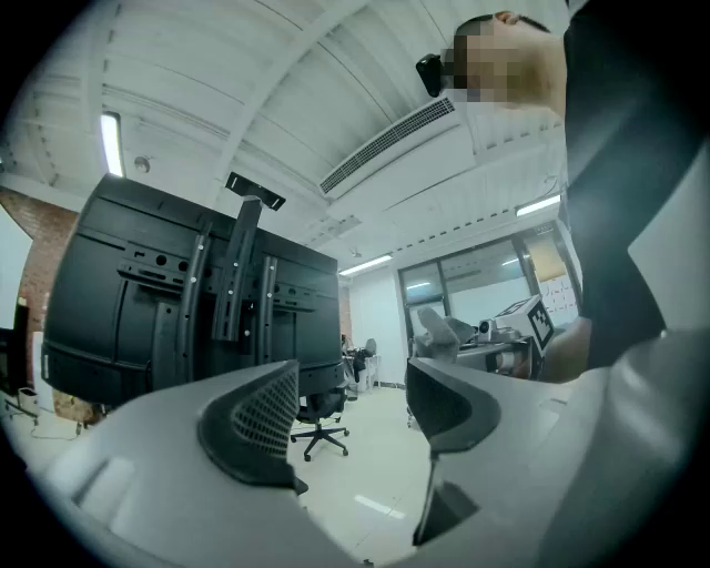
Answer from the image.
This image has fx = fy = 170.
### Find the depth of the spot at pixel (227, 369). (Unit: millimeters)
408 mm

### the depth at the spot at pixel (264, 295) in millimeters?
479 mm

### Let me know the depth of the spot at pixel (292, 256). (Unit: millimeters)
761 mm

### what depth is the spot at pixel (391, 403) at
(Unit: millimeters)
2493 mm

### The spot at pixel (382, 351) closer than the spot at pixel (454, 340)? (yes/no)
No

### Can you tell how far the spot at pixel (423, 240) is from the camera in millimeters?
3316 mm

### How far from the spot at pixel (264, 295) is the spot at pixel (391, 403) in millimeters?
3042 mm

